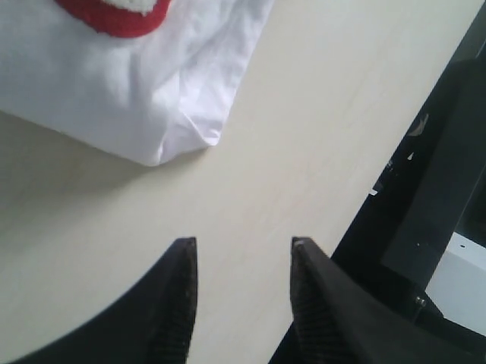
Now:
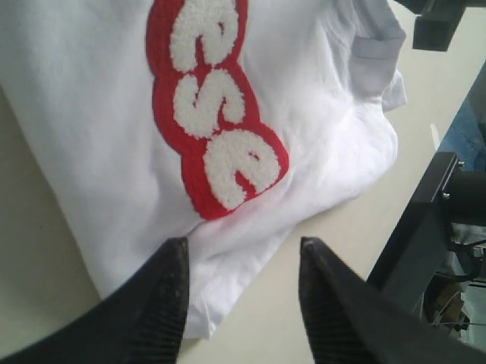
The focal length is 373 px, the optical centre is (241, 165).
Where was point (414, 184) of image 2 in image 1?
[455, 39]
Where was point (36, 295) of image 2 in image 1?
out of view
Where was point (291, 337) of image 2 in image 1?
[279, 238]
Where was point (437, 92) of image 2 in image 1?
out of view
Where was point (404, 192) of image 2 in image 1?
[438, 52]
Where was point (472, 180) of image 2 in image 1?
out of view
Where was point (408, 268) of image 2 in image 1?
[458, 141]
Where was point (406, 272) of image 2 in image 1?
[455, 147]
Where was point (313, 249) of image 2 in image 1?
on the gripper
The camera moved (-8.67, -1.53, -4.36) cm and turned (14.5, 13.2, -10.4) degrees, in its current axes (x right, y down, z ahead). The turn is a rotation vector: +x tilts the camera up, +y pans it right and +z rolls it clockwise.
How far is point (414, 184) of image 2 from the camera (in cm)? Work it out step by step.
Match in image 1: (455, 39)
Lens distortion: small
With the camera's turn undone = (455, 39) rotated by (-14.5, -13.2, 10.4) degrees = (355, 172)
Parallax in x = 355 - 414 = -59 px
Pixels from centre = 355 - 241 = 114 px
Depth = (focal length · move right - pixels from centre · move ahead) / parallax = (373 · (-8.67) - 114 · (-4.36)) / (-59) = (-3233.91 - (-497.04)) / (-59) = -2736.87 / (-59) = 46.4 cm
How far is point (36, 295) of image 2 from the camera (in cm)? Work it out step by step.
Match in image 1: out of view, so can't triangulate
Estimated depth ≈ 16.2 cm
